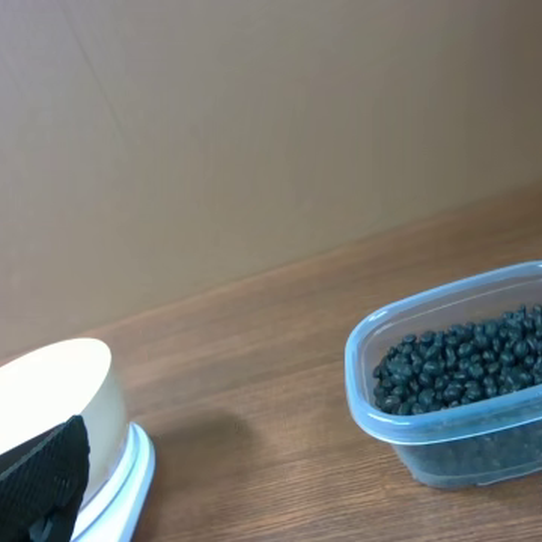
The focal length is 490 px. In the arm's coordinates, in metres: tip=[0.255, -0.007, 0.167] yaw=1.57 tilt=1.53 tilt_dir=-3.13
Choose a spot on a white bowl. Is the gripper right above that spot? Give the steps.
White bowl: at (54, 384)
Where the gripper would land: below the image
Offset right in the image ≈ -0.276 m
Offset up in the image ≈ 0.243 m
Image right, in the arm's axes = (cos(yaw), sin(yaw)) = (cos(1.57), sin(1.57)) = (0.001, 1.000)
Image up, in the arm's axes = (-sin(yaw), cos(yaw)) = (-1.000, 0.001)
Move = offset right × image right + offset up × image up = -0.276 × (0.001, 1.000) + 0.243 × (-1.000, 0.001) = (-0.243, -0.276) m
Goal = tip + move = (0.255, -0.007) + (-0.243, -0.276) = (0.012, -0.283) m
Length of the move = √((-0.243)² + (-0.276)²) = 0.368 m
Lined up (within 0.02 m)? 0.368 ≥ 0.02, so no
